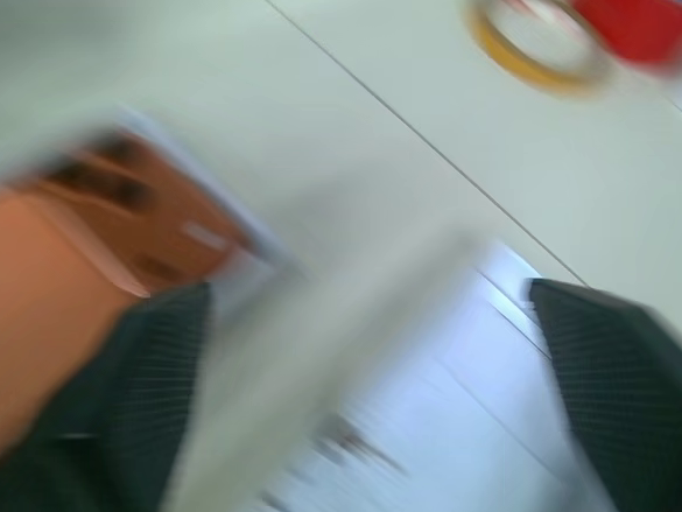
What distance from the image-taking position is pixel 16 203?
162 mm

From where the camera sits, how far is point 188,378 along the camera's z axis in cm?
8.2

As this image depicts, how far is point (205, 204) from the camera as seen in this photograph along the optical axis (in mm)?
177

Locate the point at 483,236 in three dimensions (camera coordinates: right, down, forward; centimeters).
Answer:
(7.3, -1.0, 23.7)

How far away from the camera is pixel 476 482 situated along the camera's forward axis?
17.1cm

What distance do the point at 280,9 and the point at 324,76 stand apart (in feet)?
0.207

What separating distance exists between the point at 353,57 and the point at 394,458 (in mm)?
230

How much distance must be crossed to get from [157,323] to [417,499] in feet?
0.430

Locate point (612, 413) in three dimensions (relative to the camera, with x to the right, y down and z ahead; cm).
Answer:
(4.3, 2.5, 7.2)

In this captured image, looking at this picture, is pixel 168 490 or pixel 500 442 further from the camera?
pixel 500 442

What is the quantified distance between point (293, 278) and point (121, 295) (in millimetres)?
68

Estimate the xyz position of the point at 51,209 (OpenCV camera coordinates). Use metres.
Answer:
(-0.105, -0.017, 0.163)

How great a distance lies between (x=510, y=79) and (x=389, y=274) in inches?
7.68

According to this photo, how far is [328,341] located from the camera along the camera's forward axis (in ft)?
0.604

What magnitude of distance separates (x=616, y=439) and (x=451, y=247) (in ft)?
0.526

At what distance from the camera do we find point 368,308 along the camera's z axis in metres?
0.197

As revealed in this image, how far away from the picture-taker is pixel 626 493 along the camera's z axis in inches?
2.71

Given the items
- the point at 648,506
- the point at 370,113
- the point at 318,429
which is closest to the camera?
the point at 648,506

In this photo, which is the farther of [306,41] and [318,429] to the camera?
[306,41]

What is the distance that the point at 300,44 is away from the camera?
278 millimetres

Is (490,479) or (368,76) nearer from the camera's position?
(490,479)

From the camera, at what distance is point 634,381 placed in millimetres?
68

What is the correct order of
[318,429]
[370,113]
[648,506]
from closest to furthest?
[648,506]
[318,429]
[370,113]
